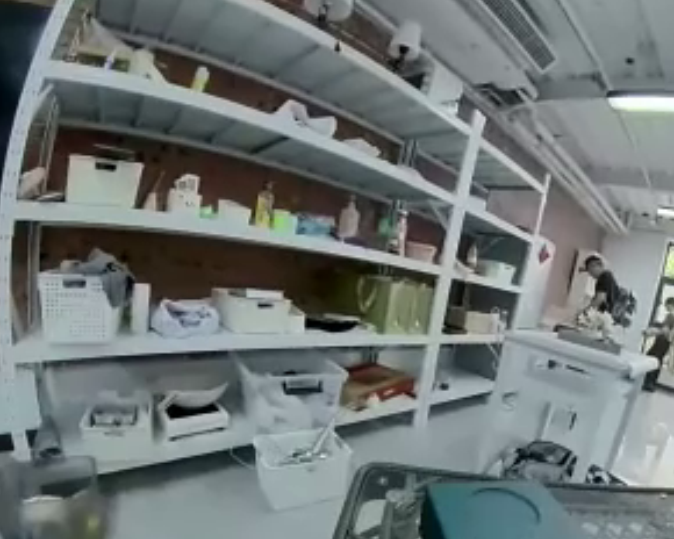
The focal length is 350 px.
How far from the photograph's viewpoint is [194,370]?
1.734 meters

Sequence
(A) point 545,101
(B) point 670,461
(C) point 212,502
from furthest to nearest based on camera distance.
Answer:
1. (A) point 545,101
2. (B) point 670,461
3. (C) point 212,502

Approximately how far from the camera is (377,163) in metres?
1.723

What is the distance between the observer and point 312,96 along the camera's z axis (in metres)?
2.122

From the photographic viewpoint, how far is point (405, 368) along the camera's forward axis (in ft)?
8.705

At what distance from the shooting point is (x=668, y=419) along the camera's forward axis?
94.89 inches

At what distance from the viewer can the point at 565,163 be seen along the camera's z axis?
3.362m

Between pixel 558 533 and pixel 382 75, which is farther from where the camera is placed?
pixel 382 75

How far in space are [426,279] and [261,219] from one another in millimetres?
1314

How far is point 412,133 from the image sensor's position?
2.320 m

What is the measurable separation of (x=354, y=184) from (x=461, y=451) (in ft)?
5.688

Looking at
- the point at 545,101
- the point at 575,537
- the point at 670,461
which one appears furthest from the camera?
the point at 545,101

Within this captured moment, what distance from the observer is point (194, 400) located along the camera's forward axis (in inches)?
57.24

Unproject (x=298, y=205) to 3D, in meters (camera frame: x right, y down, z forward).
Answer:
(-0.225, -0.369, 2.218)

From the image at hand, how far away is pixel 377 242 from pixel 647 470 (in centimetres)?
241.0

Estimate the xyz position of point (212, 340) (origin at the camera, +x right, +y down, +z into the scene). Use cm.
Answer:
(-48.1, 24.8, 140.2)

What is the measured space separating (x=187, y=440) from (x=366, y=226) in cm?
164.8

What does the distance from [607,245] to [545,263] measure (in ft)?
11.145

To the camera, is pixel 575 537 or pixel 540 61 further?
pixel 540 61

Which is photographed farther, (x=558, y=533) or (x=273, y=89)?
(x=273, y=89)

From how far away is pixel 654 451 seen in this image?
1728 mm

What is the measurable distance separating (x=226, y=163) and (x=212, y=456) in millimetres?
1434

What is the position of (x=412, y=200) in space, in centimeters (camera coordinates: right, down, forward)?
(46.6, -45.6, 234.4)
